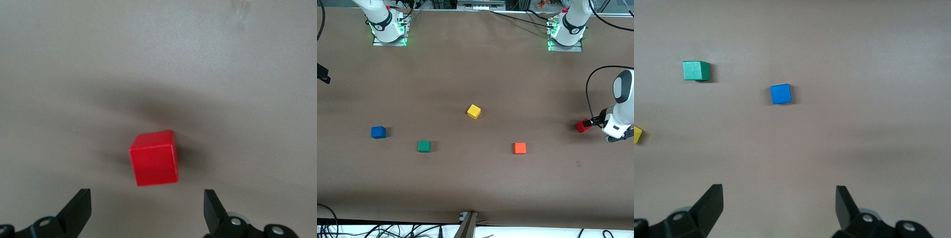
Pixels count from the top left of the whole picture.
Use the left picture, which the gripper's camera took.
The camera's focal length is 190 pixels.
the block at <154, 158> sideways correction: Right 0.4 centimeters
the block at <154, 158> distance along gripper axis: 4.7 centimeters
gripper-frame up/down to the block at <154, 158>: Up 1.8 centimeters
